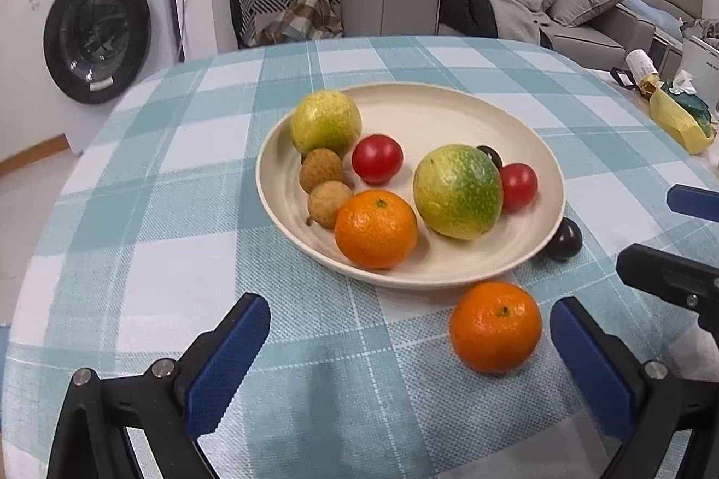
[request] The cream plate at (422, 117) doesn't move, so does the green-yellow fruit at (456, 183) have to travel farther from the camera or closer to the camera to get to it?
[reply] Farther
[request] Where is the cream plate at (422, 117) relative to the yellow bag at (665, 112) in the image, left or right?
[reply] Left
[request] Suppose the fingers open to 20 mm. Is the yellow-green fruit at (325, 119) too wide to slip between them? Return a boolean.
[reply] True
